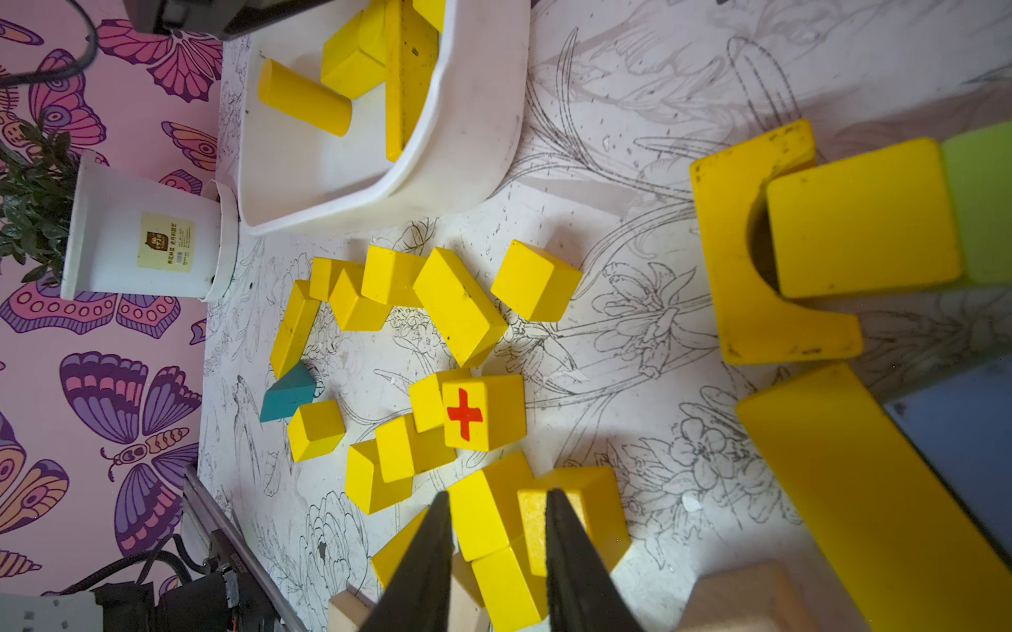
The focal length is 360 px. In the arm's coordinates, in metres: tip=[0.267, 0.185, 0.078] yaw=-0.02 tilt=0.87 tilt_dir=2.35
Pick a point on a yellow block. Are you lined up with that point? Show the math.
Yellow block: at (918, 567)
Where the gripper would land, going straight down: (609, 453)
Gap right in the image ~ 0.083 m
Gap up in the image ~ -0.007 m
Image right, in the arm's axes = (cos(yaw), sin(yaw)) = (cos(-0.02), sin(-0.02)) = (1.000, -0.020)
Image up, in the arm's axes = (-sin(yaw), cos(yaw)) = (0.020, 1.000)
Move = gap right * image right + gap up * image up = 0.083 * (1.000, -0.020) + (-0.007) * (0.020, 1.000) = (0.083, -0.009) m
Target = tip + move = (0.267, 0.185) + (0.083, -0.009) = (0.350, 0.176) m
Length of the move = sqrt(0.083**2 + (-0.009)**2) = 0.083 m
Lined up (within 0.02 m)? 0.083 >= 0.02, so no
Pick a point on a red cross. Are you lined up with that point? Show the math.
Red cross: at (469, 415)
Where the gripper would land, going straight down: (609, 453)
Gap right in the image ~ -0.051 m
Gap up in the image ~ 0.012 m
Image right, in the arm's axes = (cos(yaw), sin(yaw)) = (cos(-0.02), sin(-0.02)) = (1.000, -0.020)
Image up, in the arm's axes = (-sin(yaw), cos(yaw)) = (0.020, 1.000)
Move = gap right * image right + gap up * image up = -0.051 * (1.000, -0.020) + 0.012 * (0.020, 1.000) = (-0.051, 0.013) m
Target = tip + move = (0.267, 0.185) + (-0.051, 0.013) = (0.216, 0.198) m
Length of the move = sqrt((-0.051)**2 + 0.013**2) = 0.053 m
Lined up (within 0.02 m)? 0.053 >= 0.02, so no
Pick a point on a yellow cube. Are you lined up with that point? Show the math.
Yellow cube: at (465, 317)
Where the gripper would land, going straight down: (609, 453)
Gap right in the image ~ -0.068 m
Gap up in the image ~ 0.055 m
Image right, in the arm's axes = (cos(yaw), sin(yaw)) = (cos(-0.02), sin(-0.02)) = (1.000, -0.020)
Image up, in the arm's axes = (-sin(yaw), cos(yaw)) = (0.020, 1.000)
Move = gap right * image right + gap up * image up = -0.068 * (1.000, -0.020) + 0.055 * (0.020, 1.000) = (-0.067, 0.056) m
Target = tip + move = (0.267, 0.185) + (-0.067, 0.056) = (0.200, 0.241) m
Length of the move = sqrt((-0.067)**2 + 0.056**2) = 0.087 m
Lined up (within 0.02 m)? 0.087 >= 0.02, so no
